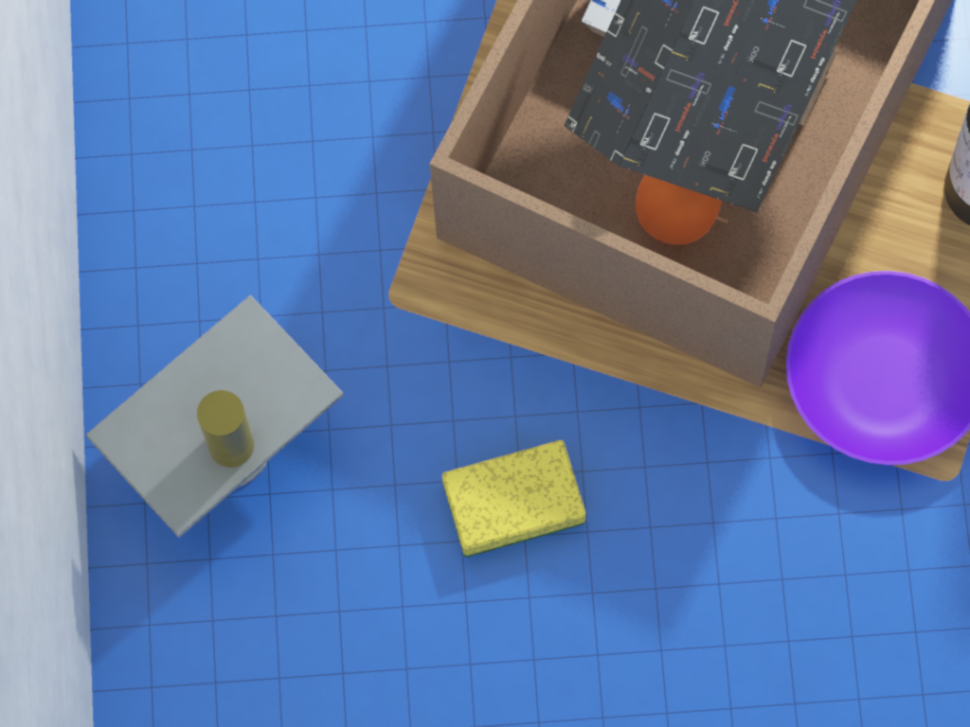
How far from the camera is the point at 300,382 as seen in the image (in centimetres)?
254.0

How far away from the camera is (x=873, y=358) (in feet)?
8.602

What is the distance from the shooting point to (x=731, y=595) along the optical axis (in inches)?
101.04

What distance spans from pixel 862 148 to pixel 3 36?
0.683 metres

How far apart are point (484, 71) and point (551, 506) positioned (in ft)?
1.163

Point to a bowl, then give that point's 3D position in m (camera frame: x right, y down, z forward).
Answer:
[883, 367], at (0.329, 0.004, 2.619)

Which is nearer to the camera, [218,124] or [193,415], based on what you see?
[193,415]

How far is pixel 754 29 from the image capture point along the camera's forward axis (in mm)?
2456

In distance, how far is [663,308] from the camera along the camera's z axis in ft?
8.377

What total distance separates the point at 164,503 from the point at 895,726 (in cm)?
60.9

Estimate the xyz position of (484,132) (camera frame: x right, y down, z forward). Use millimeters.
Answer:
(0, -189, 2601)

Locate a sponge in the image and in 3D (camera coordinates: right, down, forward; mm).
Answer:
[513,498], at (23, 109, 2564)

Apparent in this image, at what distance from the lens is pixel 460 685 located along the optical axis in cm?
254.8

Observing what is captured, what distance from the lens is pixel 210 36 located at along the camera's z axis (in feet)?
8.947

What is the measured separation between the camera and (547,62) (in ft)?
8.893

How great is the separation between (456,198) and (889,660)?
509 mm

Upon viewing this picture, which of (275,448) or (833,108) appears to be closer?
(275,448)

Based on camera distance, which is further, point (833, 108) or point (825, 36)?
point (833, 108)

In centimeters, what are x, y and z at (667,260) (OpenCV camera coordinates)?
(14.2, -8.0, 247.6)
